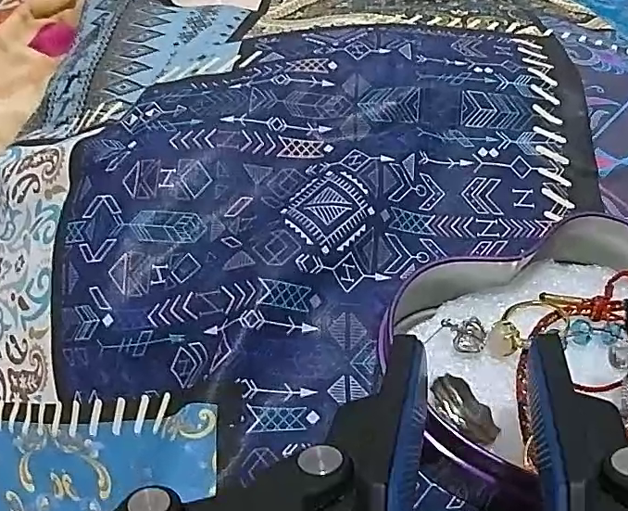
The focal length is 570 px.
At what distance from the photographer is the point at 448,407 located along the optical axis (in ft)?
0.470

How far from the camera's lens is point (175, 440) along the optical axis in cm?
16.4

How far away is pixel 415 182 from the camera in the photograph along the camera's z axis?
0.208 metres

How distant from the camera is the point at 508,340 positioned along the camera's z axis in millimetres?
155

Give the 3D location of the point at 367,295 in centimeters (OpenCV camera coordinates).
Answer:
(1.7, 1.3, 18.3)

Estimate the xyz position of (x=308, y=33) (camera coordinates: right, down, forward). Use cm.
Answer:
(-0.6, -10.1, 25.1)

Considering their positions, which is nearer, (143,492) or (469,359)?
(143,492)

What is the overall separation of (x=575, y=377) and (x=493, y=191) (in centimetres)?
8.6

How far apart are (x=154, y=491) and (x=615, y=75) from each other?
25.4cm

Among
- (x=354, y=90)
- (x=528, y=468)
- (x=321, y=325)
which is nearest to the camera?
(x=528, y=468)

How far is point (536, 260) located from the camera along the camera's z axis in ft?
0.559

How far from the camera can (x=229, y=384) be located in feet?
0.551

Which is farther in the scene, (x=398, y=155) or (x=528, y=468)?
(x=398, y=155)

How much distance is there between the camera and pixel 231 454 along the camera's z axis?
0.514 ft

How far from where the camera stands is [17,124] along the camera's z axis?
13.05 inches

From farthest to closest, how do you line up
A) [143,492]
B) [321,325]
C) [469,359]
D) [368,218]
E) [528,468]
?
[368,218], [321,325], [469,359], [528,468], [143,492]

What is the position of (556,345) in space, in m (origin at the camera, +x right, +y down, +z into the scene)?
(0.048, 0.019, 0.108)

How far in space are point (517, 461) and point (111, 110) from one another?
8.71 inches

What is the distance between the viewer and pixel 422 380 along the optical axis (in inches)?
4.48

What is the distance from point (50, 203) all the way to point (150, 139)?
2.01 inches

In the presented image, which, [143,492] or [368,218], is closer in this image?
[143,492]

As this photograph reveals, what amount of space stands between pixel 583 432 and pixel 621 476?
1.4 cm

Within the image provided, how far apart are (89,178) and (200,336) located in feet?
0.275
